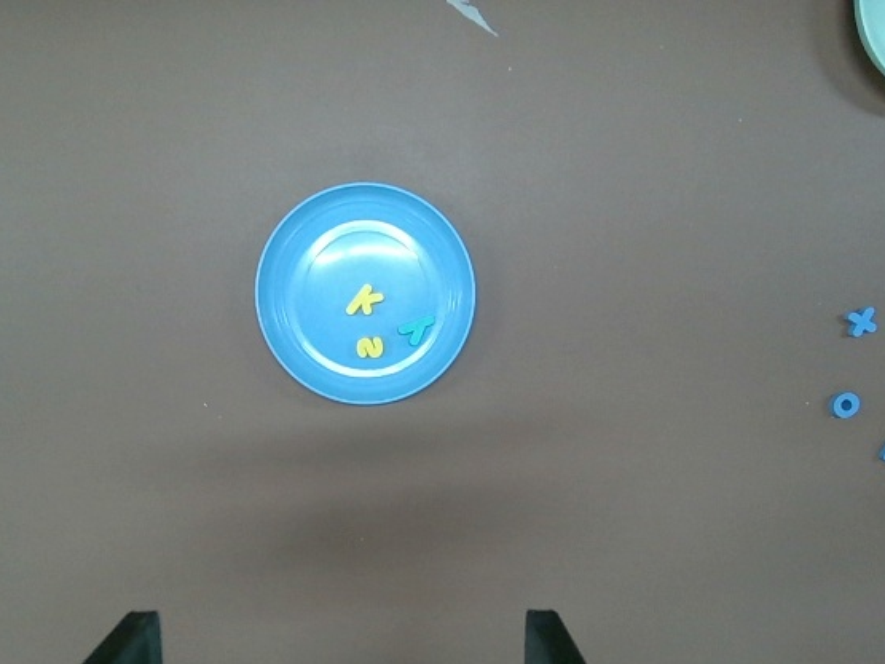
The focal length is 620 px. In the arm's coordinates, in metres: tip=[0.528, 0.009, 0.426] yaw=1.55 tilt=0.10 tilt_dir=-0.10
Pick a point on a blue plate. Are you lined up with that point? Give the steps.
Blue plate: pixel (364, 280)
Going straight down, the gripper lands at: (376, 373)
Error right in the image ≈ -0.009 m
Error up in the image ≈ 0.086 m
Image right, in the arm's axes = (cos(yaw), sin(yaw)) = (cos(1.55), sin(1.55)) = (0.021, 1.000)
Image up, in the arm's axes = (-sin(yaw), cos(yaw)) = (-1.000, 0.021)
Move = error right * image right + error up * image up = -0.009 * (0.021, 1.000) + 0.086 * (-1.000, 0.021) = (-0.086, -0.007) m
Target = tip + move = (0.528, 0.009) + (-0.086, -0.007) = (0.442, 0.002) m
Length of the move = sqrt((-0.086)^2 + (-0.007)^2) = 0.086 m
Lined up (within 0.02 m)? 0.086 >= 0.02, so no
